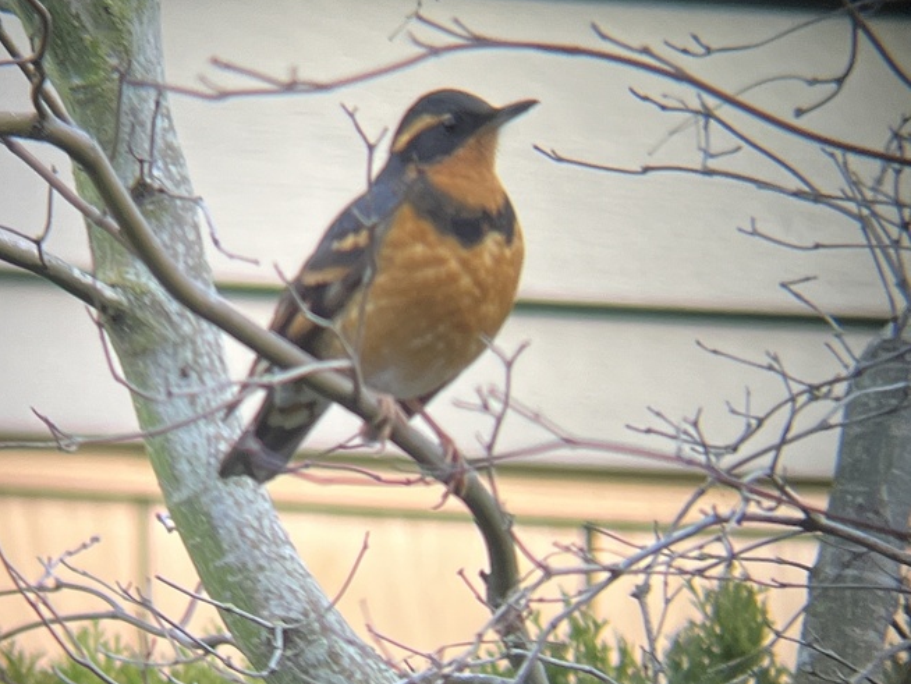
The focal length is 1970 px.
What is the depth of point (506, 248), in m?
0.837
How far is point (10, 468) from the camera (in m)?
1.054
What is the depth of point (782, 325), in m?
1.049
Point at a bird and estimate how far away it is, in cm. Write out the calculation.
Location: (399, 277)
Opposite edges: (262, 482), (518, 100)
Apparent span = sqrt((518 - 262)^2 + (482 - 100)^2) = 460 px
Physical span ≈ 19.5 cm
Depth = focal length * physical span / apparent span = 1970 * 19.5 / 460 = 83.5 cm
